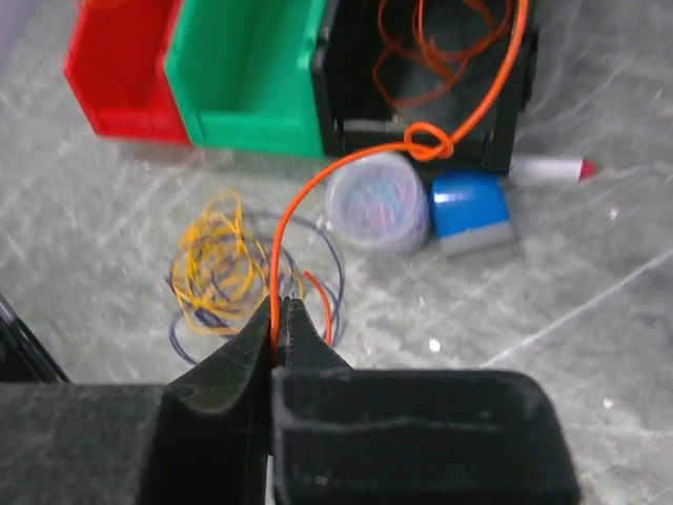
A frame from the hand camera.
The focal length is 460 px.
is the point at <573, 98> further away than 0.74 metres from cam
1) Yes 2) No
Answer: 2
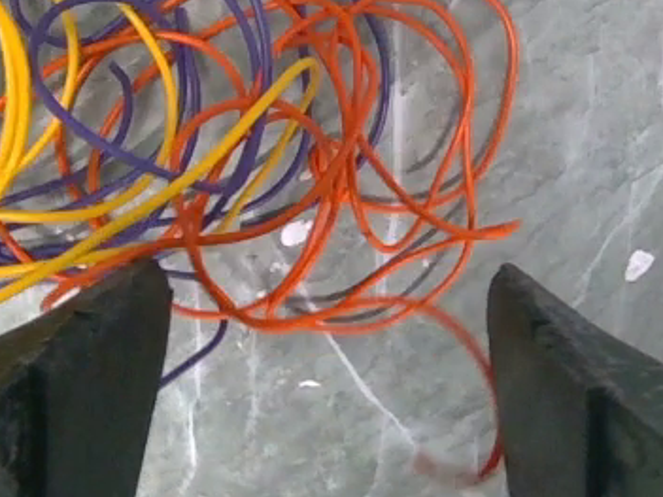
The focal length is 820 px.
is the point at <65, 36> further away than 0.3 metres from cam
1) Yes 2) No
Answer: 2
